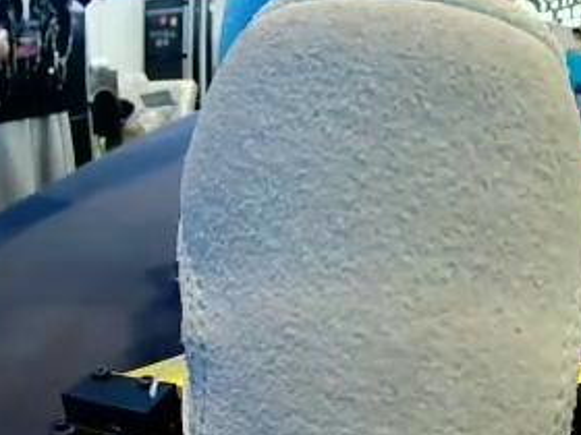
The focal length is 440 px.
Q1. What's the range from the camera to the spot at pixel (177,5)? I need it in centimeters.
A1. 417.2

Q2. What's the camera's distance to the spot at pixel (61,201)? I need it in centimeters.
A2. 36.9

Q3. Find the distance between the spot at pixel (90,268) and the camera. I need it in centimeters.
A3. 24.9

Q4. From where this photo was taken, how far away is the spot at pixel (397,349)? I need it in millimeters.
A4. 51

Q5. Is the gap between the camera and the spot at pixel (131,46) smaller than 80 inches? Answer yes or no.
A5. No.

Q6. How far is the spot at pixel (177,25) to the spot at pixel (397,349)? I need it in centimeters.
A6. 481.6

